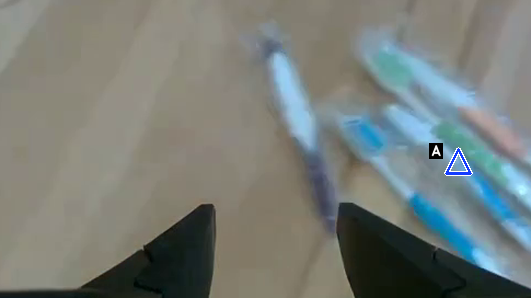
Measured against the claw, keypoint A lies right.
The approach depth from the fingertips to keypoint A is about 0.106 m.
